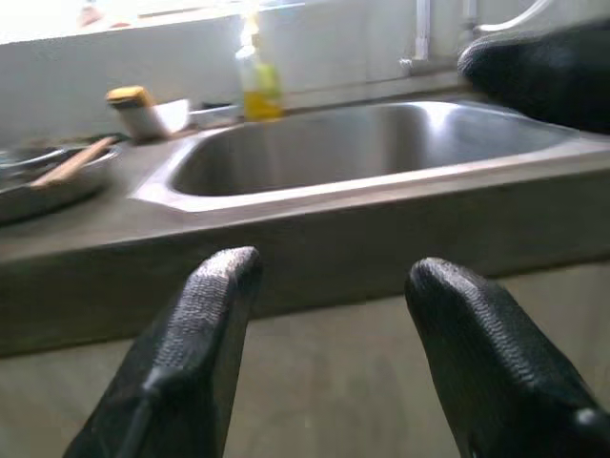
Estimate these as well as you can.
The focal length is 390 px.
The spot at 546,188 or the spot at 384,30: which one is farther away from the camera?
(A) the spot at 384,30
(B) the spot at 546,188
Answer: A
The spot at 76,170 or the spot at 194,302: which one is farther away from the camera?
(A) the spot at 76,170
(B) the spot at 194,302
Answer: A
The spot at 590,147 or the spot at 138,260: which one is farther away from the camera?
(A) the spot at 590,147
(B) the spot at 138,260
Answer: A
How far away does the spot at 347,332 sit from the point where this was shot?
(A) 1139 millimetres
(B) 619 millimetres
(C) 336 millimetres
(D) 2097 millimetres
Answer: C
I'd like to know the distance between the spot at 347,332 and the spot at 590,147.
(A) 253 millimetres
(B) 465 millimetres
Answer: A
